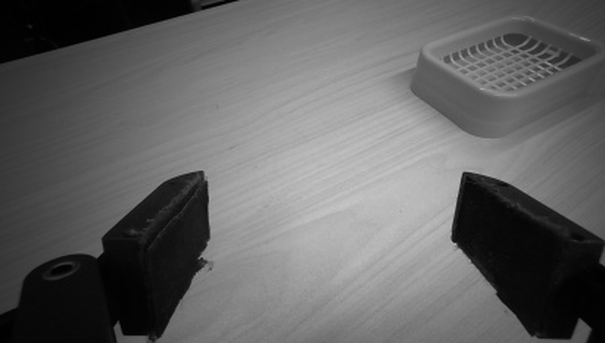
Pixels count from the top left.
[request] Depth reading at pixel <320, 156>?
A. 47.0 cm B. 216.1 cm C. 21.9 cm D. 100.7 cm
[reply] C. 21.9 cm
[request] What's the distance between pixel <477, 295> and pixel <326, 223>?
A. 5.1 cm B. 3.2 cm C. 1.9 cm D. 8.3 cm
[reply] D. 8.3 cm
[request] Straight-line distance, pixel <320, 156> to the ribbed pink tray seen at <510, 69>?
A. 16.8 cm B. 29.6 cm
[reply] A. 16.8 cm
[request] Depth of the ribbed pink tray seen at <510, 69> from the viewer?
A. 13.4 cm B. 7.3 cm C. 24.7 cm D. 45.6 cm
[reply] C. 24.7 cm
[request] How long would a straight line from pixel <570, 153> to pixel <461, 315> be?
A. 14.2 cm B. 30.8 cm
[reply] A. 14.2 cm
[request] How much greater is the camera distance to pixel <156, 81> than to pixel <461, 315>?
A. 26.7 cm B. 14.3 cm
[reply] B. 14.3 cm
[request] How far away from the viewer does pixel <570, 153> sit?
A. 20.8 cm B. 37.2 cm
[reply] A. 20.8 cm
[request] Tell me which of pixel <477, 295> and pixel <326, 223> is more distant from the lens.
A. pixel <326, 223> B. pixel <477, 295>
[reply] A. pixel <326, 223>
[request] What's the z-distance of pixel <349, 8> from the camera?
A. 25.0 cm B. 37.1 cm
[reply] B. 37.1 cm
